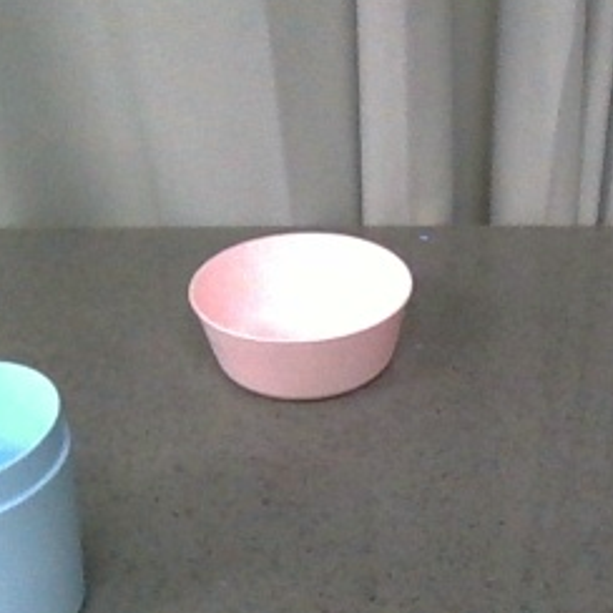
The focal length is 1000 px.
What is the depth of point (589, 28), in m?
0.614
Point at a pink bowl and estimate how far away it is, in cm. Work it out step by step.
Pixel: (300, 310)
Edges: (197, 316), (400, 316)
Size in the image = 400 - 197 = 203 px
True size: about 11.3 cm
Distance = focal length * true size / size in the image = 1000 * 11.3 / 203 = 55.7 cm
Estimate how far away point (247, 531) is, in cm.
44.9
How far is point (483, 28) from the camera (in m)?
0.642
